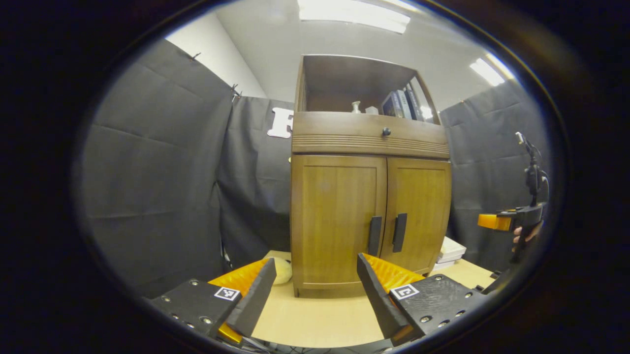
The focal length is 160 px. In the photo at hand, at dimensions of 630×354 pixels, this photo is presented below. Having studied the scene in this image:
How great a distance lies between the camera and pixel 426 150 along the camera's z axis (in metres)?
0.446

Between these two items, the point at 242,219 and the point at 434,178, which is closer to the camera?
the point at 434,178

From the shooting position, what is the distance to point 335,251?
447mm

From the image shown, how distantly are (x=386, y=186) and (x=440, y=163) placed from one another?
0.818ft

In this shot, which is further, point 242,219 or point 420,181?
point 242,219

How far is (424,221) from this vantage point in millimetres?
430

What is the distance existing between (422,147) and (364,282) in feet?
1.742

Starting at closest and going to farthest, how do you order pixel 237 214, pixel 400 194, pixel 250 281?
pixel 250 281, pixel 400 194, pixel 237 214

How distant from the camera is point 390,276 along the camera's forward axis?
9.2cm

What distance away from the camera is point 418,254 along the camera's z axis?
0.423 m

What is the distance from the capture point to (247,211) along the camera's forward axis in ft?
3.015

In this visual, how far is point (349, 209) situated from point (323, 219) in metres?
0.085

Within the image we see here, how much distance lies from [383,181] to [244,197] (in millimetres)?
813

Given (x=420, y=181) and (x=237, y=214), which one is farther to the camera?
(x=237, y=214)

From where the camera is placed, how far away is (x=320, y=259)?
1.457 feet

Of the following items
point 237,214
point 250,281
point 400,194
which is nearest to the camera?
point 250,281

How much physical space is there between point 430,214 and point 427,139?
0.306m

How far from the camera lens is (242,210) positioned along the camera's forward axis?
0.914 metres

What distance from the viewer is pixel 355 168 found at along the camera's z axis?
458mm

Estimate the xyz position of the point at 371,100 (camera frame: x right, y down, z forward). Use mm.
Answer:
(355, -551, 824)

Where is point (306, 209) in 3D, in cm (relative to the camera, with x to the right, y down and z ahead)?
(-2.3, 10.3, 44.5)

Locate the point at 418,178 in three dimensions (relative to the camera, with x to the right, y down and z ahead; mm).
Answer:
(344, 2, 440)

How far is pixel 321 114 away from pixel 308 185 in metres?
0.257
